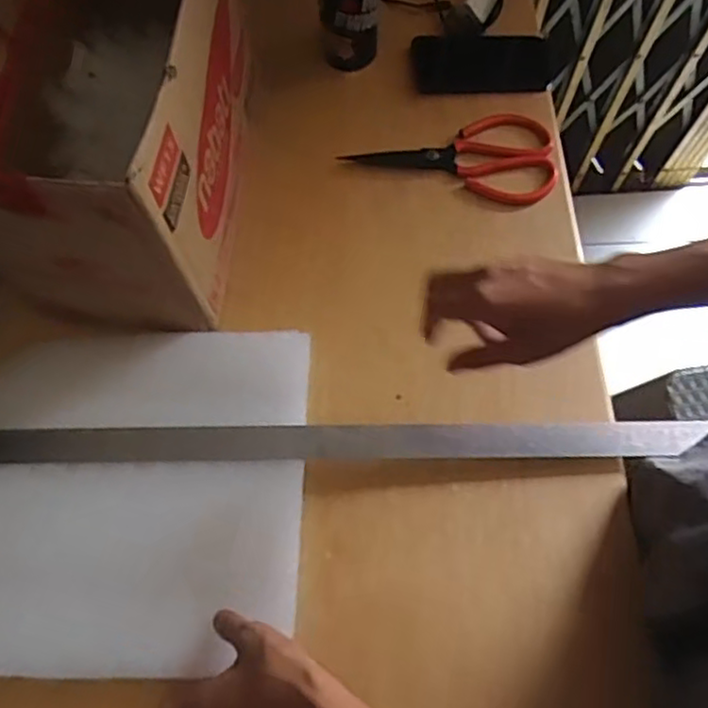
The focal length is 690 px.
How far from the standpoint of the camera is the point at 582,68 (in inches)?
46.64

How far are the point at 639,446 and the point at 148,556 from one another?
1.372 feet

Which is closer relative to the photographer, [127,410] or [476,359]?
[476,359]

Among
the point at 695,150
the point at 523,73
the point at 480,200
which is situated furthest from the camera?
the point at 695,150

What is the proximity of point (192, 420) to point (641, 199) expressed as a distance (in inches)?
52.62

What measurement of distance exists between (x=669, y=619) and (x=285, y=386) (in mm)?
336

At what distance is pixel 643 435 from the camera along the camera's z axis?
0.609 metres

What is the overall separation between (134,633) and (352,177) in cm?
45.3

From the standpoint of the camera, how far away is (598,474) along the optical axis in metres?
0.608

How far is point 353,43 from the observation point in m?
0.710

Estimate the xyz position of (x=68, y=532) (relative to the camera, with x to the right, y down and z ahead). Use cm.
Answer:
(-22.1, 13.5, 56.2)

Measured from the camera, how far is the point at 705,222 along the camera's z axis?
1559 mm

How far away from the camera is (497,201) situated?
2.299 feet

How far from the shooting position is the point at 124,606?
54.8 centimetres

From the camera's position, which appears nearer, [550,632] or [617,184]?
[550,632]

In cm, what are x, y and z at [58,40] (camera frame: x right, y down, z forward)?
(-26.6, -28.3, 59.4)

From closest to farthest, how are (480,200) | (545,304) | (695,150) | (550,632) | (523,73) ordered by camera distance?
(545,304) → (550,632) → (480,200) → (523,73) → (695,150)

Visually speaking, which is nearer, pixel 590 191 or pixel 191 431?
pixel 191 431

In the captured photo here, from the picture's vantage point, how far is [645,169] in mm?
1515

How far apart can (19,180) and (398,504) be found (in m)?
0.386

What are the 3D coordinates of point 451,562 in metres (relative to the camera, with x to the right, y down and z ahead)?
(0.081, 0.167, 0.585)

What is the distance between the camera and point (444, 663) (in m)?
0.558

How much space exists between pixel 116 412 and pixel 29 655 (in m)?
0.183
